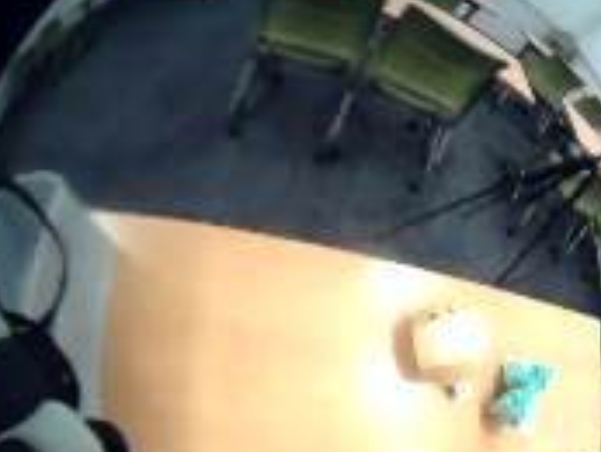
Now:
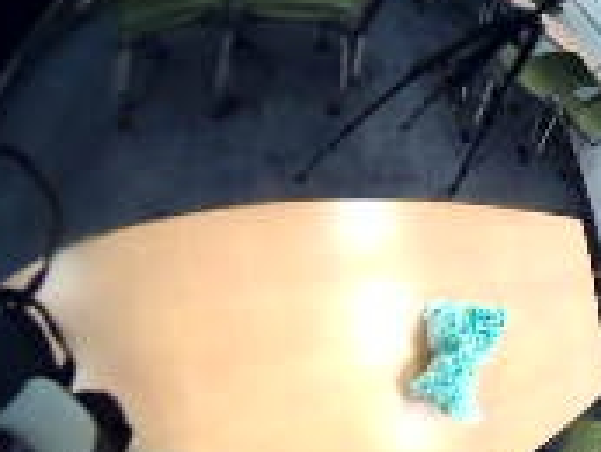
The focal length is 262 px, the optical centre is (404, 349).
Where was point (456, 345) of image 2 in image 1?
[525, 384]
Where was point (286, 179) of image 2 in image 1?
[367, 236]
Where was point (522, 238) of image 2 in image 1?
[560, 328]
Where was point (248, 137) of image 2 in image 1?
[344, 188]
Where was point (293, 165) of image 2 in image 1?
[375, 226]
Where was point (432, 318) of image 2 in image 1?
[507, 365]
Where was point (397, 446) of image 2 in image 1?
[472, 448]
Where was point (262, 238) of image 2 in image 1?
[429, 292]
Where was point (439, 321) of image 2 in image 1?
[513, 368]
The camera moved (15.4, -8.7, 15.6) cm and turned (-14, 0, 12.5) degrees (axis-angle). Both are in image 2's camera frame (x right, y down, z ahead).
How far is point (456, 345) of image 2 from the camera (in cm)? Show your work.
In image 1: (525, 384)
Lens distortion: too large to triangulate
Depth ≈ 29.0 cm
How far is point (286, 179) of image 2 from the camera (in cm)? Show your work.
In image 1: (367, 236)
Lens distortion: too large to triangulate
Depth ≈ 87.1 cm
